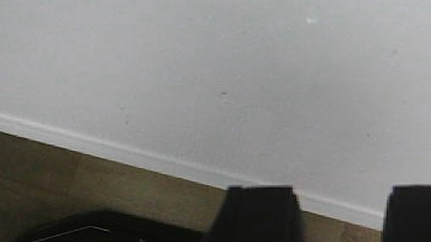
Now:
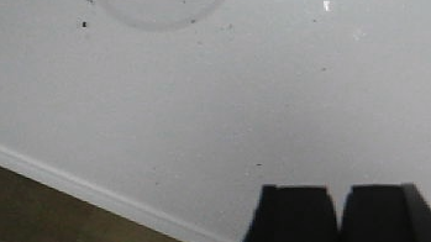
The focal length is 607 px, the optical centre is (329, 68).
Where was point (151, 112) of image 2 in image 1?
[110, 55]
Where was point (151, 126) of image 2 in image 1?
[112, 68]
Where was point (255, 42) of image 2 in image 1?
out of view
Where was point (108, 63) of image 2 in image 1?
[58, 10]
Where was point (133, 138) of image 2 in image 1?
[97, 82]
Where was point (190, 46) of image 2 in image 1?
out of view
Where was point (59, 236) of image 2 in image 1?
[59, 169]
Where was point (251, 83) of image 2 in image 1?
[205, 13]
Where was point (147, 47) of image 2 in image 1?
out of view
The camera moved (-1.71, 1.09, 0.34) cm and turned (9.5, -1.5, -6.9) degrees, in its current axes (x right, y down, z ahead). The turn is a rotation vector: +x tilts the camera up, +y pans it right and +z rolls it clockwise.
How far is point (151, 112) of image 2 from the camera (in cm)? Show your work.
Match in image 1: (110, 55)
Lens distortion: small
Without the rotation = (110, 55) rotated by (-9.5, 1.5, 6.9) degrees = (123, 130)
Shift in x = 123 - 151 = -28 px
Pixels from centre = 123 - 329 = -206 px
Depth = (focal length * move right - pixels from centre * move ahead) / shift = (607 * (-1.71) - (-206) * 0.34) / (-28) = (-1037.97 - (-70.04)) / (-28) = -967.93 / (-28) = 34.6 cm
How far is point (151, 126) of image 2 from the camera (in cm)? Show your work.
Match in image 1: (112, 68)
Lens distortion: small
Without the rotation = (112, 68) rotated by (-9.5, 1.5, 6.9) degrees = (123, 143)
Shift in x = 123 - 151 = -28 px
Pixels from centre = 123 - 329 = -206 px
Depth = (focal length * move right - pixels from centre * move ahead) / shift = (607 * (-1.71) - (-206) * 0.34) / (-28) = (-1037.97 - (-70.04)) / (-28) = -967.93 / (-28) = 34.6 cm
